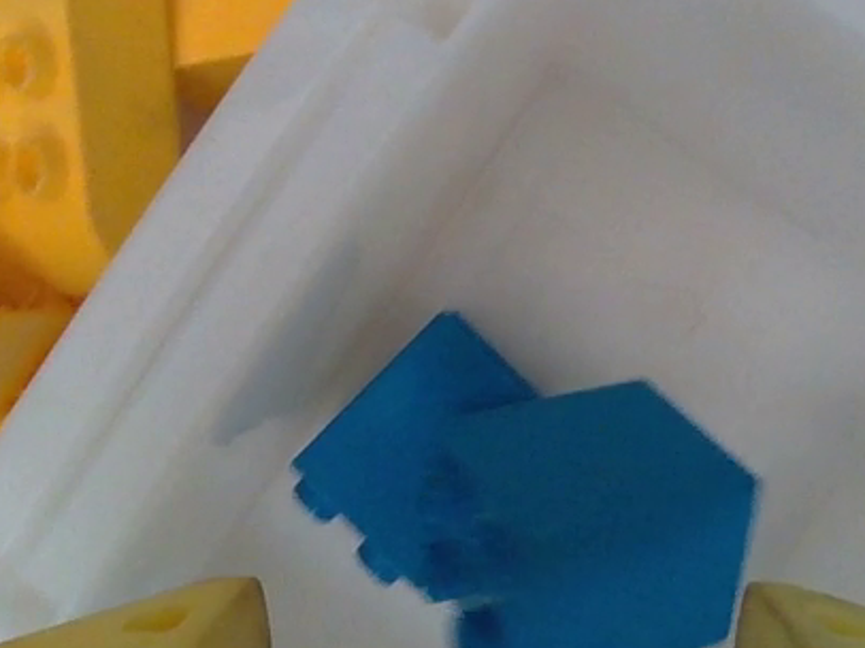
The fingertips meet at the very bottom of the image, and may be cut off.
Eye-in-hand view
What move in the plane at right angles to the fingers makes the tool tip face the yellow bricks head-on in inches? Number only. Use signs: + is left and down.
(+3.1, -1.8)
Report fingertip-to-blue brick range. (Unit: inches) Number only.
0.9
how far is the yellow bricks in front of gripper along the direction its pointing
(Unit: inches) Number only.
2.5
